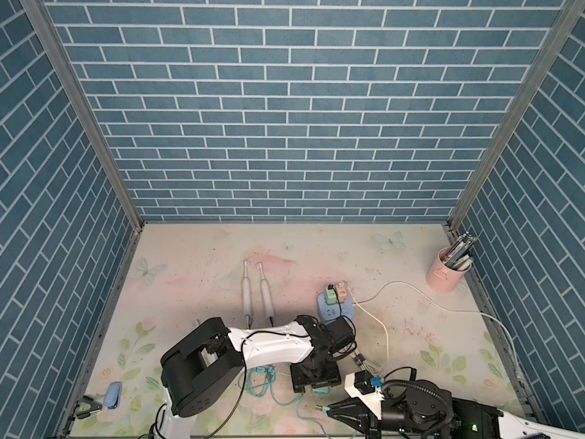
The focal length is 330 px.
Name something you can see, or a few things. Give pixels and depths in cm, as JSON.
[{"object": "pink plug adapter", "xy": [342, 287], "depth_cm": 96.1}, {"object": "green plug adapter", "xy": [330, 298], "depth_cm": 94.9}, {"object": "white power strip cord", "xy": [432, 298], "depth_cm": 103.6}, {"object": "pink pen holder cup", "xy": [448, 266], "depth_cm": 100.1}]
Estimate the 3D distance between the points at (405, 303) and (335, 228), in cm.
37.1
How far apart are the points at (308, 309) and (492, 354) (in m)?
0.52
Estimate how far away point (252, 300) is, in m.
1.02
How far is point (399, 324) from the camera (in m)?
0.98
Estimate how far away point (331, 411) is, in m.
0.66
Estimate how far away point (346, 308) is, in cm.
97.5
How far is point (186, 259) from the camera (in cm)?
113.0
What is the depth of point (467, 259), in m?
0.98
